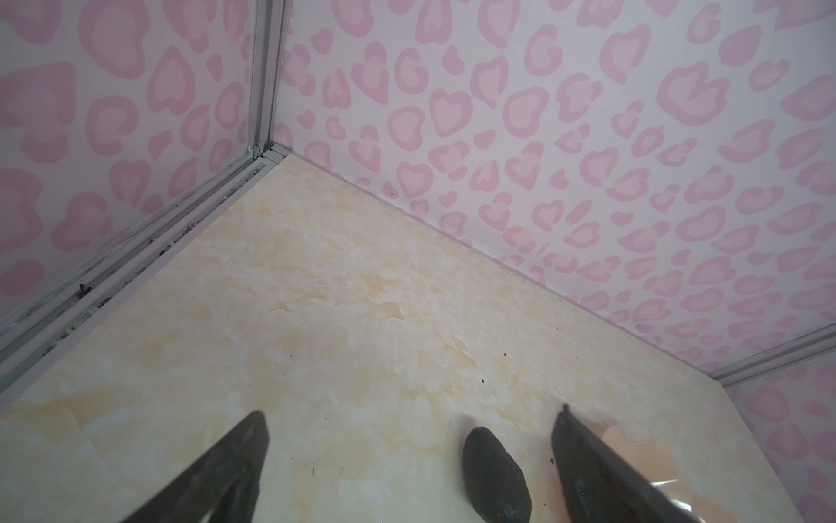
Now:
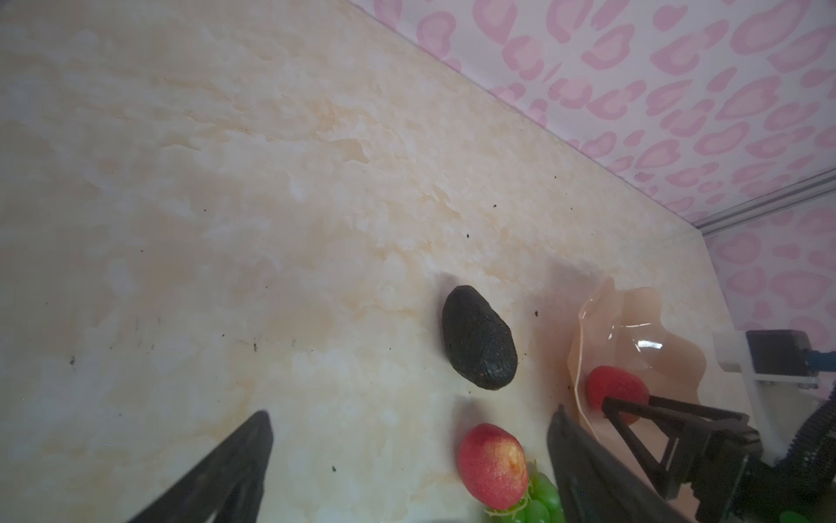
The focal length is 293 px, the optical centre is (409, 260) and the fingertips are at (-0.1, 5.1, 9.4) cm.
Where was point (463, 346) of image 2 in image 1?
[481, 485]
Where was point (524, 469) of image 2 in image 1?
out of view
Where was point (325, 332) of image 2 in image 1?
[365, 463]
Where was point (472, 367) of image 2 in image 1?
[490, 507]
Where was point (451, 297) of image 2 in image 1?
[470, 437]
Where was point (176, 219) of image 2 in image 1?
[272, 362]
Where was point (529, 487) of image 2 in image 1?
out of view
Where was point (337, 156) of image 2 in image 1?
[381, 314]
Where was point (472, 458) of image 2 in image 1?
out of view
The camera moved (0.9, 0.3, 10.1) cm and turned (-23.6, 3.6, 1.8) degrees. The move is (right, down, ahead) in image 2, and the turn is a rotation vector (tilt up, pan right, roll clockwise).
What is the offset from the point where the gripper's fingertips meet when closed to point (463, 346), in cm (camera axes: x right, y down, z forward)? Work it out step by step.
Same point in image 1: (481, 485)
Lens distortion: small, but non-square pixels can throw off triangulation
Estimated depth ~ 25.3 cm
Right of the camera ~ 4.7 cm
Down from the camera ~ 6.9 cm
From the fingertips = (right, down, depth) - fingertips = (4.7, 6.9, 25.3) - (-0.1, 5.1, 9.4) = (4.8, 1.8, 15.9) cm
Between the fingers? no
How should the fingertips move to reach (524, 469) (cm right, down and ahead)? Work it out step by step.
Same point in image 1: out of view, so can't triangulate
Estimated depth ~ 22.8 cm
Right of the camera ~ 9.0 cm
Down from the camera ~ 15.2 cm
From the fingertips = (right, down, depth) - fingertips = (9.0, 15.2, 22.8) - (-0.1, 5.1, 9.4) = (9.1, 10.1, 13.4) cm
Between the fingers? no
